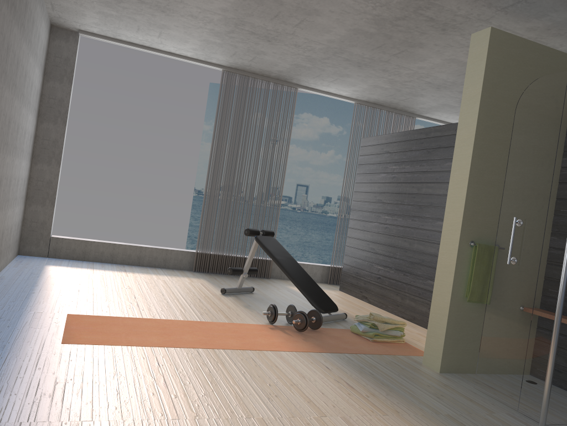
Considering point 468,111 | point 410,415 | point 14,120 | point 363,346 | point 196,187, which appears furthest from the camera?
point 196,187

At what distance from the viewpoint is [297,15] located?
448 cm

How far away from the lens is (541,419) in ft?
9.08

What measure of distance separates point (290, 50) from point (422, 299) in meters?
3.07

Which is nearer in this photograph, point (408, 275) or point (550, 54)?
point (550, 54)

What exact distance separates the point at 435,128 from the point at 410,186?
0.70 meters

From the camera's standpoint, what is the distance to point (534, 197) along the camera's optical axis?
3.01 meters

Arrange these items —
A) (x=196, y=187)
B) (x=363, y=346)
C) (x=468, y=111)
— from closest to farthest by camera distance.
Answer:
1. (x=468, y=111)
2. (x=363, y=346)
3. (x=196, y=187)

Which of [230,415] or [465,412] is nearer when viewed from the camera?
[230,415]

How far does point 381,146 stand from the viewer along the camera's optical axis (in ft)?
20.8

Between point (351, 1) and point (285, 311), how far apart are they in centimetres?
271

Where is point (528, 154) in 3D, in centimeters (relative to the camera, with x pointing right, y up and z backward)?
(155, 37, -310)

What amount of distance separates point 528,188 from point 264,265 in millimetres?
4356

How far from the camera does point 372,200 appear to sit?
6351 millimetres

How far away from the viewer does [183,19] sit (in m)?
5.01

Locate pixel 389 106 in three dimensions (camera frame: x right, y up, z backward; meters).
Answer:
(1.59, 1.60, -7.37)

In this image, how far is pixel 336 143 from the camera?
36.0 metres

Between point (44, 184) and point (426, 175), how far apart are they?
449cm

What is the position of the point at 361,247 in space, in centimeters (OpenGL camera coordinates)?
(103, -45, -645)

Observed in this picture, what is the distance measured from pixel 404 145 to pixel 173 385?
166 inches

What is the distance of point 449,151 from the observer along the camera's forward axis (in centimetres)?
508

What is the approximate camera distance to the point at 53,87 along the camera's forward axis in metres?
5.91
